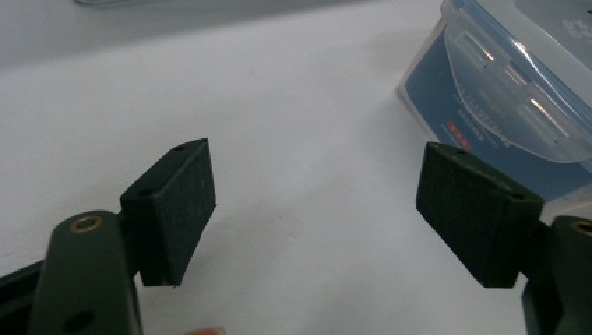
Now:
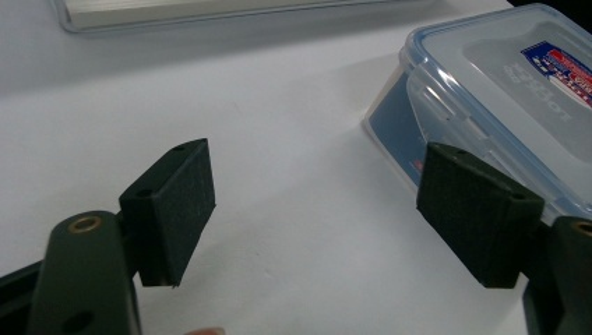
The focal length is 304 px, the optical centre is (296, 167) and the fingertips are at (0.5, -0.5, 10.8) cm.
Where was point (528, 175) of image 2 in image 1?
[574, 124]
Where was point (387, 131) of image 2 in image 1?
[422, 94]
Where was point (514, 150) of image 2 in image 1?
[562, 94]
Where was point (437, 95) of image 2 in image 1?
[476, 40]
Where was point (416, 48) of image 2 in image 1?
out of view
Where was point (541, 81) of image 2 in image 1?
out of view
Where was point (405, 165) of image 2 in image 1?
[437, 128]
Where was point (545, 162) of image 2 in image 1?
out of view
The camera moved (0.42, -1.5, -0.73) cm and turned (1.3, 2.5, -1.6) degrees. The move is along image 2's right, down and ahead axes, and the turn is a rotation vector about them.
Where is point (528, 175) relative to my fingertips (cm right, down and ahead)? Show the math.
Same point in image 1: (574, 124)
Lens distortion: small
With the camera's turn undone = (574, 124) rotated by (-1.3, -2.5, 1.6) degrees = (551, 140)
Shift in y = 140 − 175 = -35 px
Pixels from centre = 140 − 167 = -27 px
Depth = (focal length × move down − pixels from centre × move ahead) ÷ shift = (304 × (-1.5) − (-27) × (-0.73)) ÷ (-35) = (-456 − 19.71) ÷ (-35) = -475.71 ÷ (-35) = 13.6 cm
Right of the camera = (x − centre x) × depth ÷ focal length = (528 − 296) × 13.6 ÷ 304 = 10.4 cm
Down from the camera = (y − centre y) × depth ÷ focal length = (175 − 167) × 13.6 ÷ 304 = 0.4 cm
From the fingertips = (right, down, depth) − fingertips = (10.4, 0.4, 13.6) − (0.5, -0.5, 10.8) = (9.9, 0.9, 2.8) cm
Between the fingers? no
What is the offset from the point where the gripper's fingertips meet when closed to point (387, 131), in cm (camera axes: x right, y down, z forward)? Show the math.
Same point in image 1: (422, 94)
Lens distortion: small
With the camera's turn undone = (422, 94) rotated by (-1.3, -2.5, 1.6) degrees = (408, 106)
Shift in y = 106 − 131 = -25 px
Pixels from centre = 106 − 167 = -61 px
Depth = (focal length × move down − pixels from centre × move ahead) ÷ shift = (304 × (-1.5) − (-61) × (-0.73)) ÷ (-25) = (-456 − 44.53) ÷ (-25) = -500.53 ÷ (-25) = 20.0 cm
Right of the camera = (x − centre x) × depth ÷ focal length = (387 − 296) × 20.0 ÷ 304 = 6.0 cm
Down from the camera = (y − centre y) × depth ÷ focal length = (131 − 167) × 20.0 ÷ 304 = -2.4 cm
From the fingertips = (right, down, depth) − fingertips = (6.0, -2.4, 20.0) − (0.5, -0.5, 10.8) = (5.5, -1.9, 9.2) cm
Between the fingers? no
